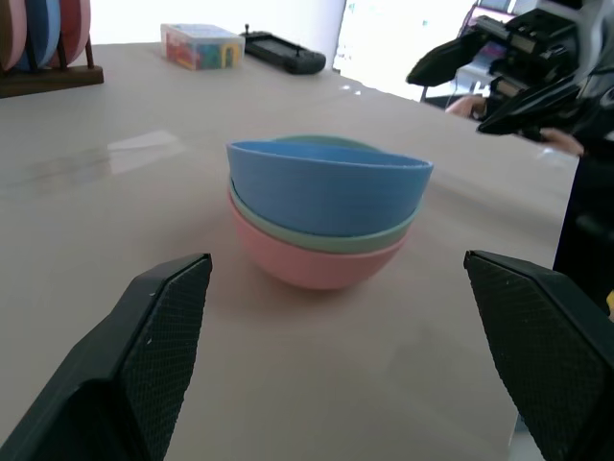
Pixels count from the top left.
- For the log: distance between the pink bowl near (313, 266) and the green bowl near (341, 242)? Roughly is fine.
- Around 24 mm, point to point.
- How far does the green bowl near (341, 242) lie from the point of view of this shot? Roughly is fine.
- Looks like 220 mm.
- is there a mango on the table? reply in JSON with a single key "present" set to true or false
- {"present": false}
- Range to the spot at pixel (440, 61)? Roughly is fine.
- It's roughly 306 mm from the lens.
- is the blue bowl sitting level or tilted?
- The blue bowl is tilted.
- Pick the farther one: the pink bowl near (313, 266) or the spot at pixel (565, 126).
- The spot at pixel (565, 126) is further away.
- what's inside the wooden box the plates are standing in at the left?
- It isn't a box, the plates are standing in an open wooden rack.
